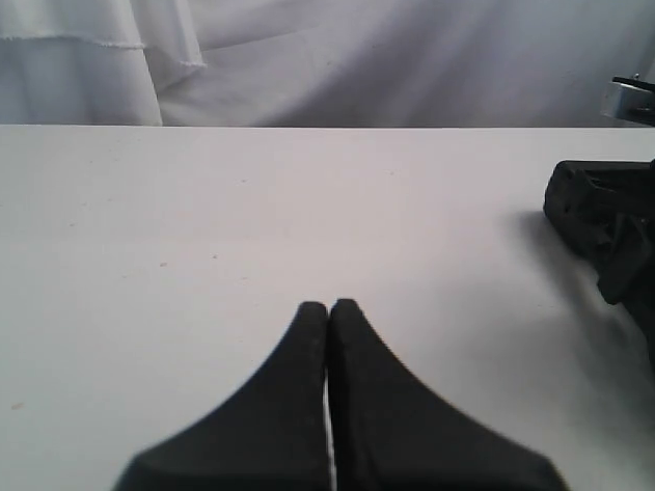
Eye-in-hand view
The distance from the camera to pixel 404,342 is 36.1 cm.
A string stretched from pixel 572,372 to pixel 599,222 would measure 12.8 cm.
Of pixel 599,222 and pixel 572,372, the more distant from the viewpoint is pixel 599,222.
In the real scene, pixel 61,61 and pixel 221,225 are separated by 49.7 cm, point to point.
